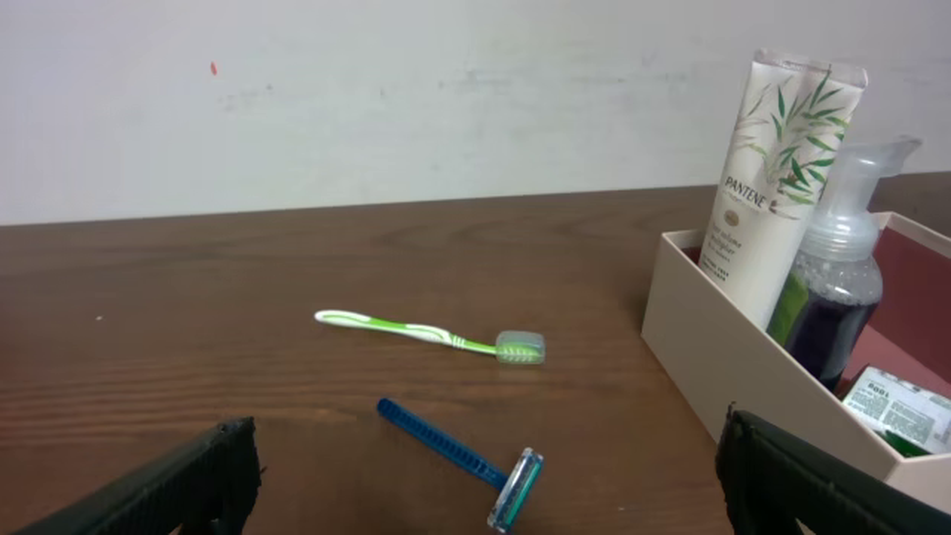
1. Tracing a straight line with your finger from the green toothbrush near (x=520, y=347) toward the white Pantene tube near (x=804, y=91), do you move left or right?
right
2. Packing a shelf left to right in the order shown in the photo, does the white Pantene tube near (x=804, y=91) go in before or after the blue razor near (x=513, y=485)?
after
